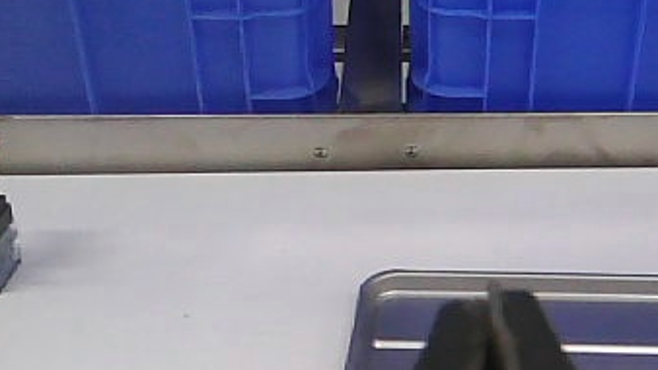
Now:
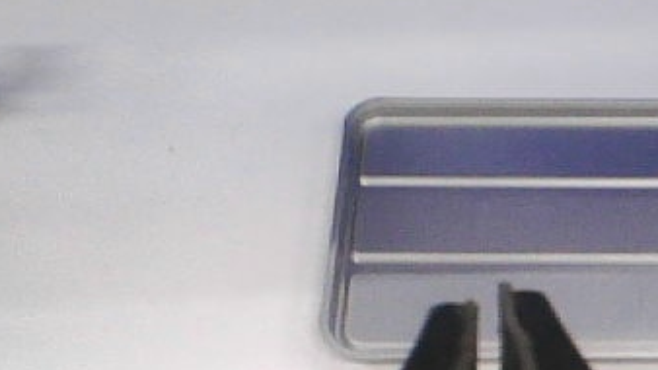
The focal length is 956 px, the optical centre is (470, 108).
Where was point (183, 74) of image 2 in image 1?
[205, 253]
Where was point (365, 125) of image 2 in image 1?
[380, 297]
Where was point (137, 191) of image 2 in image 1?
[149, 350]
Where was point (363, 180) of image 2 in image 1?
[376, 343]
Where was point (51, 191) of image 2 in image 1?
[64, 349]
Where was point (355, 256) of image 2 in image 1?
out of view
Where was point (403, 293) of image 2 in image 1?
out of view
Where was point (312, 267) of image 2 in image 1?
out of view
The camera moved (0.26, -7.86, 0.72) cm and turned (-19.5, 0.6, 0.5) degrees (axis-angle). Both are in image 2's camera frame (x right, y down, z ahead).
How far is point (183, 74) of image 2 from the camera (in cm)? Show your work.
Same point in image 1: (205, 253)
Lens distortion: small
Without the rotation = (205, 253) rotated by (19.5, -0.6, -0.5) degrees = (192, -73)
Parallax in y = -73 − 74 = -147 px
Pixels from centre = -73 − 108 = -181 px
Depth = (focal length × move down − pixels from centre × move ahead) ÷ parallax = (956 × (-7.86) − (-181) × 0.72) ÷ (-147) = (-7514.16 − (-130.32)) ÷ (-147) = -7383.84 ÷ (-147) = 50.2 cm
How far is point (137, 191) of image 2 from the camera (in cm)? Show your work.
Same point in image 1: (149, 350)
Lens distortion: small
Without the rotation = (149, 350) rotated by (19.5, -0.6, -0.5) degrees = (147, 22)
Parallax in y = 22 − 191 = -169 px
Pixels from centre = 22 − 108 = -86 px
Depth = (focal length × move down − pixels from centre × move ahead) ÷ parallax = (956 × (-7.86) − (-86) × 0.72) ÷ (-169) = (-7514.16 − (-61.92)) ÷ (-169) = -7452.24 ÷ (-169) = 44.1 cm
